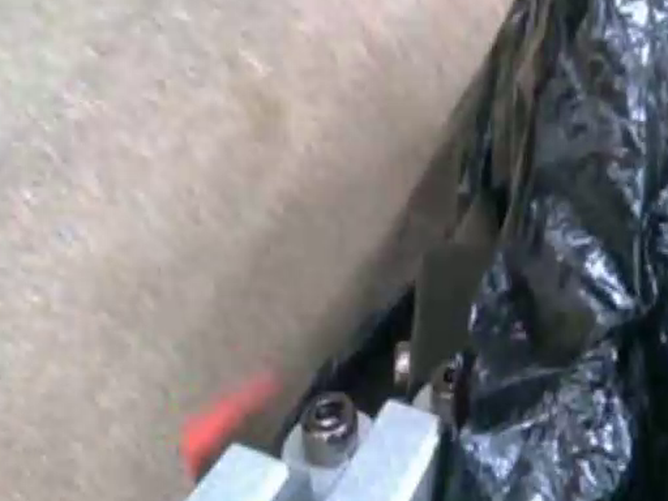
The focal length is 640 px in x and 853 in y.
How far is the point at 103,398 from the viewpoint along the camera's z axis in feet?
0.96

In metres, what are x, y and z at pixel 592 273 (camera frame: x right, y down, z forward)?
(0.036, 0.002, 0.084)

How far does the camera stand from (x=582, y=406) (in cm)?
8.1

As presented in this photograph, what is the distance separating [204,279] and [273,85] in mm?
80

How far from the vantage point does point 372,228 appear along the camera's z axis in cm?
32.1

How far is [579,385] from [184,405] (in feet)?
0.79

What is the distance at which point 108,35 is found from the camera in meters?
0.32

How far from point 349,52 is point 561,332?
0.27 meters

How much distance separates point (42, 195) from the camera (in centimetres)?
30.5

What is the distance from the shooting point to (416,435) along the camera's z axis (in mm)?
85

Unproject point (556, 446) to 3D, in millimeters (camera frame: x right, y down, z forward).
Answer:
(29, 19, 80)

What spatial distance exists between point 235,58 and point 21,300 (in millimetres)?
123

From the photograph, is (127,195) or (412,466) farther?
(127,195)

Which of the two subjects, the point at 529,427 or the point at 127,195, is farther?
the point at 127,195

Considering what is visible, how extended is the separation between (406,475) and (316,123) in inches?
10.11

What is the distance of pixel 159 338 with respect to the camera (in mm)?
301

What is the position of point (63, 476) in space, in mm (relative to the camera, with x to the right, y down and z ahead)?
(-108, 69, 287)

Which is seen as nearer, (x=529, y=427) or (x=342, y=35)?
(x=529, y=427)

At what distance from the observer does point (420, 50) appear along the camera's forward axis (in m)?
0.34

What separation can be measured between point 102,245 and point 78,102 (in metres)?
0.05

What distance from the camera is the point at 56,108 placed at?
1.020 ft
